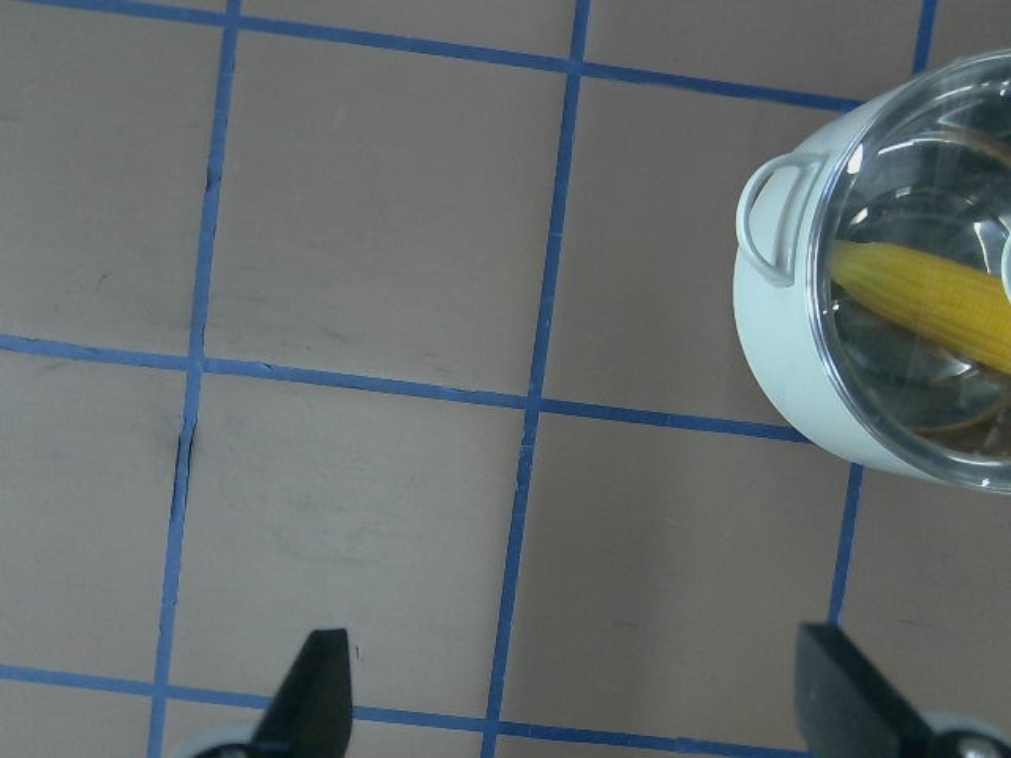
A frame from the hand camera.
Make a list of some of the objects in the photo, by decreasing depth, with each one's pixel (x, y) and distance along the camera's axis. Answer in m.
clear glass lid: [910, 272]; 0.438 m
yellow corn cob: [965, 310]; 0.435 m
white pot: [790, 213]; 0.410 m

